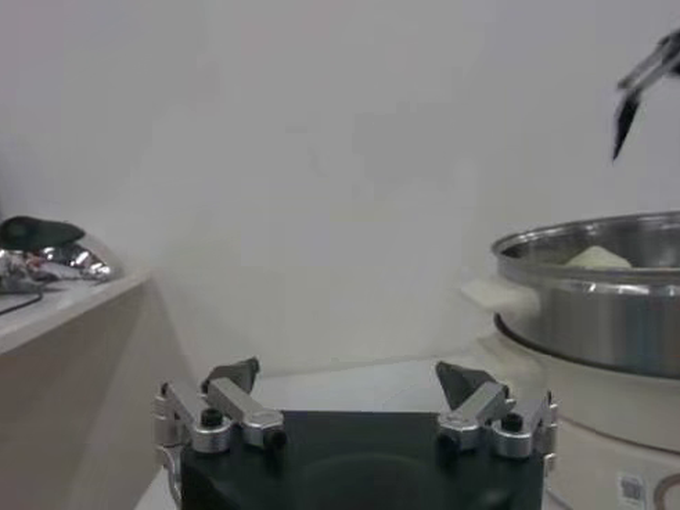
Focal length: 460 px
From where the picture was taken, the point at (x=182, y=344) is about 76 centimeters away.
Relative to the camera, the point at (x=119, y=270) sits at a depth of 72 centimeters.
Along the optical axis, the point at (x=158, y=173) is offset behind the point at (x=594, y=467) by 37 centimeters.
When the point at (x=118, y=391) and the point at (x=655, y=255) are compared by distance to the camera, the closer is the point at (x=655, y=255).
